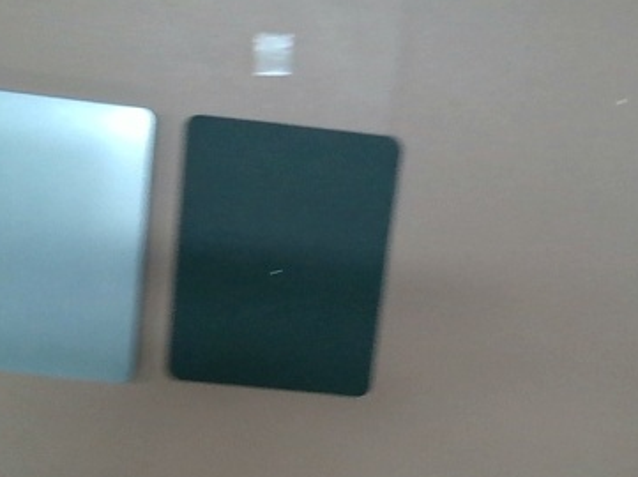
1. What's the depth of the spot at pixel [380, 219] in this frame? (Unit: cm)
52.9 centimeters
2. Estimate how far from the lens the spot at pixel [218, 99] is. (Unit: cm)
50.8 centimeters
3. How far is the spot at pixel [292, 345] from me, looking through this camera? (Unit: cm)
54.0 centimeters
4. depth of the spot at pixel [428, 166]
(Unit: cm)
52.5 centimeters
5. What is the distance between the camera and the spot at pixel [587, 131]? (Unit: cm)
52.7 centimeters
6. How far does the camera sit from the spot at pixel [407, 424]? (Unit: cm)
55.5 centimeters
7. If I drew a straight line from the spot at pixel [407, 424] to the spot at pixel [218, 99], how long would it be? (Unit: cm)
29.7 centimeters
